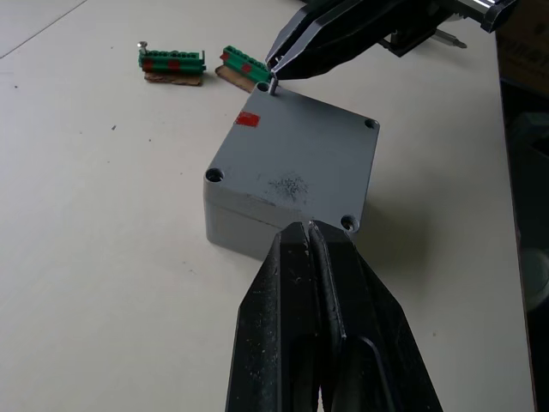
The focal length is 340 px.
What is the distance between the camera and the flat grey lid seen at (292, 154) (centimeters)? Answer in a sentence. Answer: From where the picture was taken, the flat grey lid seen at (292, 154) is about 16.5cm away.
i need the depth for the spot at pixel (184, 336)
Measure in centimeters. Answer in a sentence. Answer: In camera coordinates, the spot at pixel (184, 336) has a depth of 16.7cm.
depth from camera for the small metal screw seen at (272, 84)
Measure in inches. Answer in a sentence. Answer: The camera is separated from the small metal screw seen at (272, 84) by 7.1in.
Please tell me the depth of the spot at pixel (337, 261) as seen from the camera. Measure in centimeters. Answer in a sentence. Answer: Seen from the camera, the spot at pixel (337, 261) lies at a depth of 7.2cm.
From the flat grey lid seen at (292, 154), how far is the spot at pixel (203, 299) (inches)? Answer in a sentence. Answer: From the flat grey lid seen at (292, 154) to the spot at pixel (203, 299) it is 3.5in.
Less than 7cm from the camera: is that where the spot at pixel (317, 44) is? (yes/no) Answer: no
